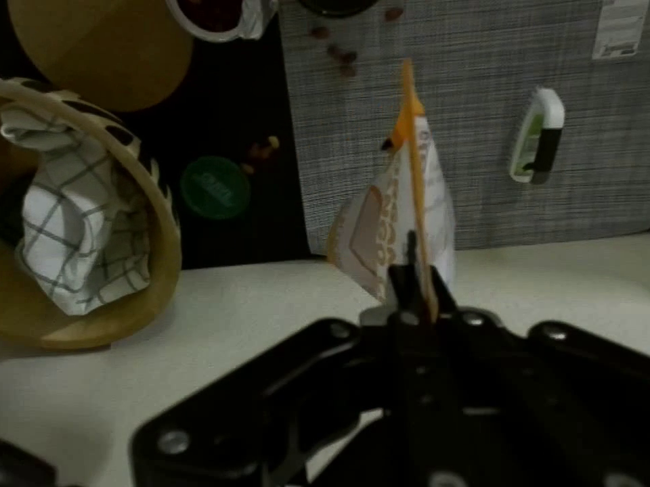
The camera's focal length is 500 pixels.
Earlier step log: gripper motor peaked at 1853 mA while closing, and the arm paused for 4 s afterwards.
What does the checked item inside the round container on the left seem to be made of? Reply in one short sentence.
It seems to be made of fabric, like a kitchen cloth.
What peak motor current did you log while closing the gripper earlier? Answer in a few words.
1853 mA
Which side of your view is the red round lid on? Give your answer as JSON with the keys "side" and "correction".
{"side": "left", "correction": "The round lid is green, not red."}
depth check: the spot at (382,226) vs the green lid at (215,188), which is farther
the green lid
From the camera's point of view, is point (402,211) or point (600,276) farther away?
point (600,276)
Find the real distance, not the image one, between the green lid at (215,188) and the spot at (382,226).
about 18.3 in
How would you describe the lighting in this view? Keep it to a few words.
Dim and slightly murky
